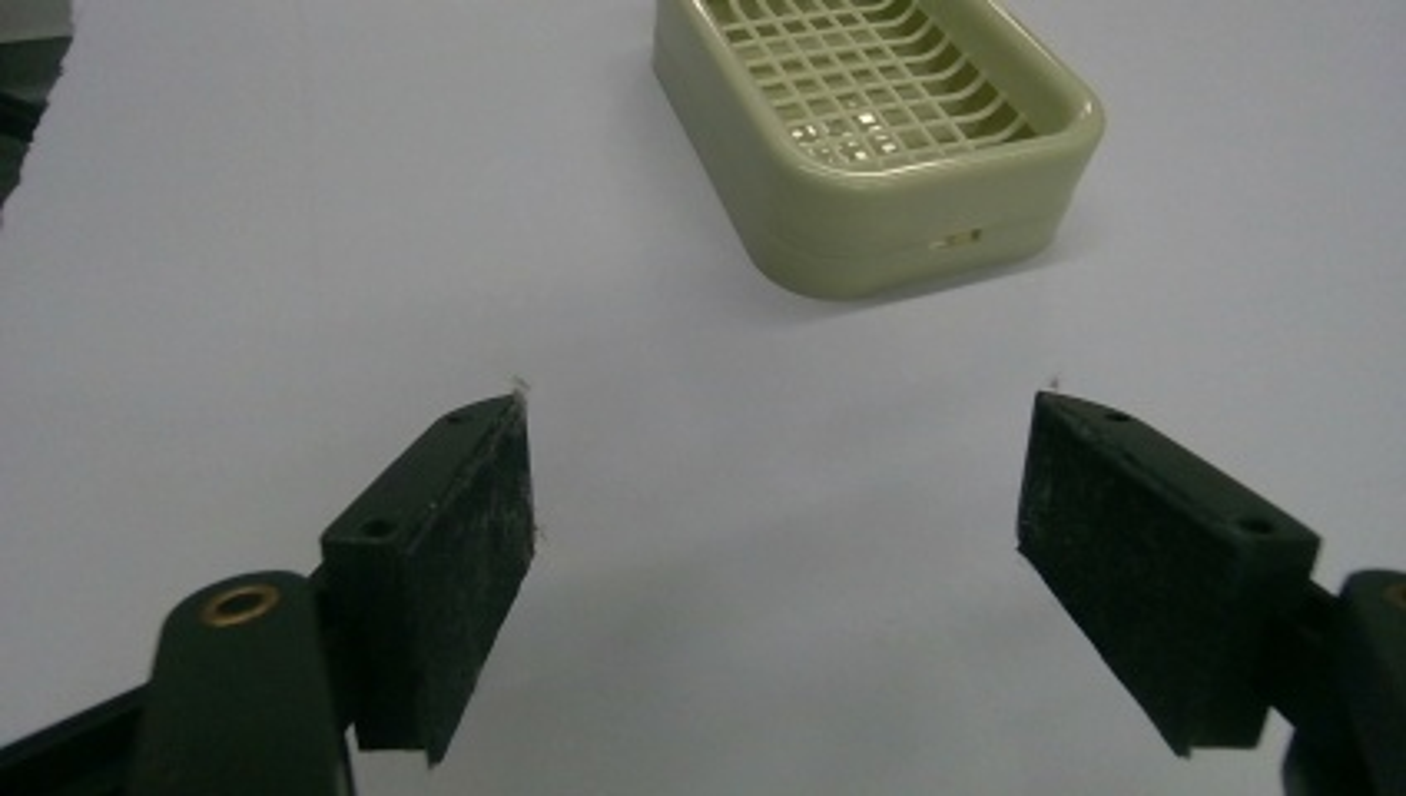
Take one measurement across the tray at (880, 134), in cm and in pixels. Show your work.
Real size ≈ 9.7 cm
Opposite edges: (694, 149), (1092, 149)
Size in pixels = 1092 − 694 = 398 px
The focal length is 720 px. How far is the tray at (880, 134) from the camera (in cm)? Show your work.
Distance = focal length × real size ÷ size in pixels = 720 × 9.7 ÷ 398 = 17.5 cm
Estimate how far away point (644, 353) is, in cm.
16.1
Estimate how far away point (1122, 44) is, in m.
0.247
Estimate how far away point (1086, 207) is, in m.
0.197
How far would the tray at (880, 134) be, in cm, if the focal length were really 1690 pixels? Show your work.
Distance = focal length × real size ÷ size in pixels = 1690 × 9.7 ÷ 398 = 41.2 cm
